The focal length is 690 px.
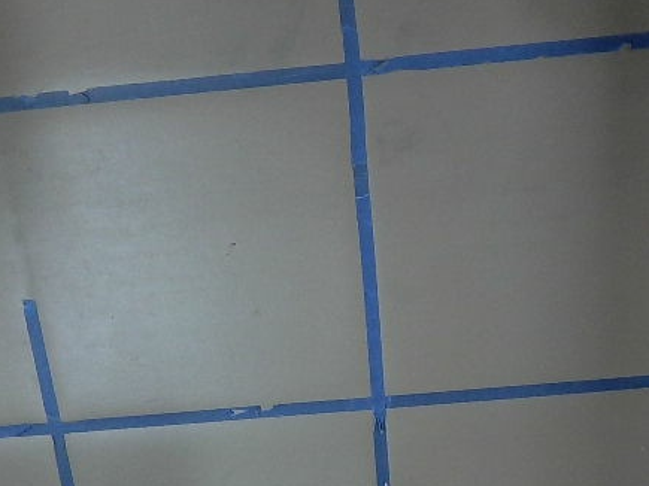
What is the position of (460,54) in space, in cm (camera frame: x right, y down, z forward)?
(8.8, -12.2, 45.4)

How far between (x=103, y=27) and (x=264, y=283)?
199mm

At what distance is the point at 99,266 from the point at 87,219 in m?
0.034

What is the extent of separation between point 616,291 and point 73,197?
38.4cm

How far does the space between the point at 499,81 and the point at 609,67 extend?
71 mm

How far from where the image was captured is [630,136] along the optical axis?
46.1cm

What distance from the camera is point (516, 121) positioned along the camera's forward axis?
46.2cm

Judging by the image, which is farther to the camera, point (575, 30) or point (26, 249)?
point (26, 249)

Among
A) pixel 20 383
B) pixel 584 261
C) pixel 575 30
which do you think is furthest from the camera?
pixel 20 383

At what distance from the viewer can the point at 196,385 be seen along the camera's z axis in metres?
0.510

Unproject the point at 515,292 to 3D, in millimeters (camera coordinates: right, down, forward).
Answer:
(135, 35, 487)

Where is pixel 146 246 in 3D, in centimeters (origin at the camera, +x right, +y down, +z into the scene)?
(-12.4, 0.3, 48.8)

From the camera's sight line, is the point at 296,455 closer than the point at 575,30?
No

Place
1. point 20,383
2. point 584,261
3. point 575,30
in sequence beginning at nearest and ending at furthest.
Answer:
point 575,30
point 584,261
point 20,383

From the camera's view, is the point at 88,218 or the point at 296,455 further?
the point at 296,455

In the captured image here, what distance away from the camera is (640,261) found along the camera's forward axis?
479mm

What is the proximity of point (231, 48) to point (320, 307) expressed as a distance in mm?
185

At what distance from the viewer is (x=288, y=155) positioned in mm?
471

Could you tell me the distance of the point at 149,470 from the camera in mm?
527

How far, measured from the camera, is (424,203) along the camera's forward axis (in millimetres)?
475

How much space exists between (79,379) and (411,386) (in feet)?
0.803

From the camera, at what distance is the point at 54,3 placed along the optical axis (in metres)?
0.456

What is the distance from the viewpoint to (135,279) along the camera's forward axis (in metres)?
0.494
